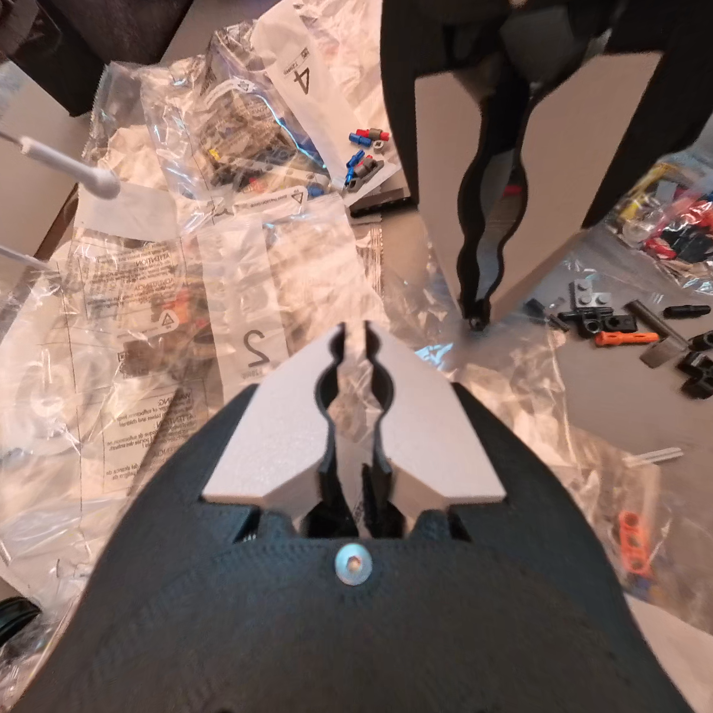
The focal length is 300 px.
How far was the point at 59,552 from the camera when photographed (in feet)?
0.598

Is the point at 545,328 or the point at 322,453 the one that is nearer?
the point at 322,453

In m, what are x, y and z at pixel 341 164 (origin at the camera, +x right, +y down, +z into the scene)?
(-0.011, -0.132, 0.205)

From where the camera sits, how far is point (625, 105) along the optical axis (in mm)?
74

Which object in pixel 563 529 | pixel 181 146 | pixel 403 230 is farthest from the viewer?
pixel 181 146

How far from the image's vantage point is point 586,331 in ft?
0.490

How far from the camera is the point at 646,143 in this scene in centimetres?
7.6

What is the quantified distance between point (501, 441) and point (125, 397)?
22.4 centimetres

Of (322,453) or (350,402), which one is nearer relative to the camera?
(322,453)

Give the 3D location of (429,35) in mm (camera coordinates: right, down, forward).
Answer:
(22, -97, 90)

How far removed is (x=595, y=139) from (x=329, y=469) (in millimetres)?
112

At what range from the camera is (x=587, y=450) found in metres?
0.142

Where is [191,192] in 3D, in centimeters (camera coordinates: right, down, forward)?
(-11.3, -11.2, 20.4)

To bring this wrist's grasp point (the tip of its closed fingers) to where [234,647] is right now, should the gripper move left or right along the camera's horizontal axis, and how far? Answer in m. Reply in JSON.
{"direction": "left", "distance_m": 0.017}

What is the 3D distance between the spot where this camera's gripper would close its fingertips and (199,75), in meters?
0.235

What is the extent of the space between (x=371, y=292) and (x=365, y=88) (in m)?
0.157

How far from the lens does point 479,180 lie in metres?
0.117

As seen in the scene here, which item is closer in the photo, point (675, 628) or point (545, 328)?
point (675, 628)

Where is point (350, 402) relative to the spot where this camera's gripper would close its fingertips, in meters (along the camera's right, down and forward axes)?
(-0.004, 0.041, 0.014)

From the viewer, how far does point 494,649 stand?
41 millimetres

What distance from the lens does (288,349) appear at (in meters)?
0.177

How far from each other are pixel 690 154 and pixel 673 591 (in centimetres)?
21.6

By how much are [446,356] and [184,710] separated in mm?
154

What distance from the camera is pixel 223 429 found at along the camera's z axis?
3.09 inches

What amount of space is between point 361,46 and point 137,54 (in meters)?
0.214

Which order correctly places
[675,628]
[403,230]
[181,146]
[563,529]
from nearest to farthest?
[563,529] < [675,628] < [403,230] < [181,146]

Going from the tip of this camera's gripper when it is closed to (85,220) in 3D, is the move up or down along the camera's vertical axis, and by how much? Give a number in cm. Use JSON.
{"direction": "up", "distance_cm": 7.5}
